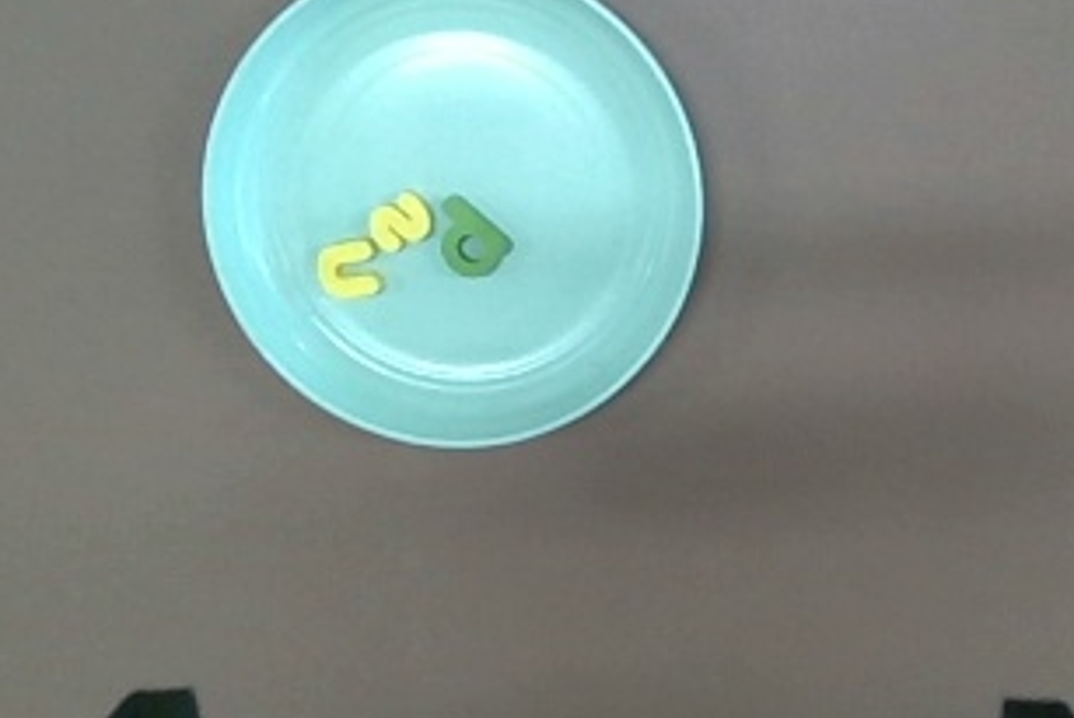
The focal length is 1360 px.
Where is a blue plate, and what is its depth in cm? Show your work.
Location: (453, 197)
Endpoints: (275, 21), (629, 376)
Size in the image = √((629 - 275)² + (376 - 21)²) = 501 px
True size ≈ 19.9 cm
Distance from the camera = focal length × true size / size in the image = 1360 × 19.9 / 501 = 54.0 cm
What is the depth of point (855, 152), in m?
0.555
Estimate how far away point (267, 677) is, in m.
0.595
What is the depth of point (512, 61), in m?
0.550
